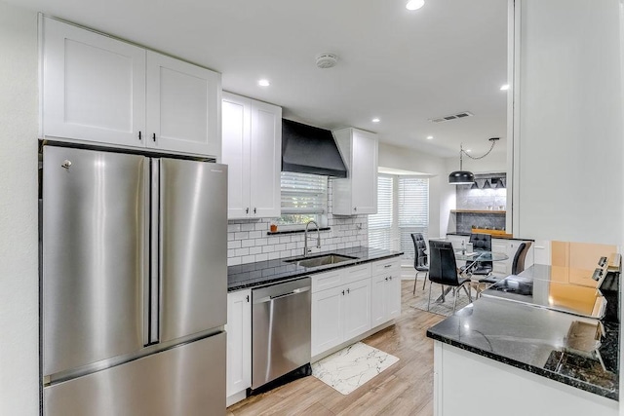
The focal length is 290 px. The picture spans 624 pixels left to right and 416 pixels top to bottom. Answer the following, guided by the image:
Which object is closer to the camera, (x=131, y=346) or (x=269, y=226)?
(x=131, y=346)

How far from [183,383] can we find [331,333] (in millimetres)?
1497

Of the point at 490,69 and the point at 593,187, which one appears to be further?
the point at 490,69

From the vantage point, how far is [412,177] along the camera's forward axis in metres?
6.23

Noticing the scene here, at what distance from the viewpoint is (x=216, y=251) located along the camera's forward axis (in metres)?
2.08

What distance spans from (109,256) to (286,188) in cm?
211

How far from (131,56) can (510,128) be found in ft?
6.94

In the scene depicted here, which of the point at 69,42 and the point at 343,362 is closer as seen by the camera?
the point at 69,42

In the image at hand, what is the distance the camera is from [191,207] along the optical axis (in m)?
1.96

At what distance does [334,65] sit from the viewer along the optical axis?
2.15 m

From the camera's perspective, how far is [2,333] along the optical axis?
151 cm

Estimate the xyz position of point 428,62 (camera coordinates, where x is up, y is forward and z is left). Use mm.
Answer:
(1053, 2123, -844)

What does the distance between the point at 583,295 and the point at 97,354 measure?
3095mm

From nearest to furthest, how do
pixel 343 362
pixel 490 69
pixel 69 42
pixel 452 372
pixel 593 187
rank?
pixel 593 187 < pixel 452 372 < pixel 69 42 < pixel 490 69 < pixel 343 362

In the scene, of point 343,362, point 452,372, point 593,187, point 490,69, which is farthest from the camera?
point 343,362

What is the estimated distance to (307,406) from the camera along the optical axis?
2.29m

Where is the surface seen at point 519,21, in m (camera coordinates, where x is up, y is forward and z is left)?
(0.63, 0.99, -0.70)

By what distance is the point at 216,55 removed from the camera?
2.03 m

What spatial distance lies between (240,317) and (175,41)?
78.4 inches

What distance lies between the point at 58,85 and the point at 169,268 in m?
1.19

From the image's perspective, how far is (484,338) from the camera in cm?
134

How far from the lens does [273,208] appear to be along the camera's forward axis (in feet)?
9.66

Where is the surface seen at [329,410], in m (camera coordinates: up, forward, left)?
(-1.56, 2.25, -0.13)
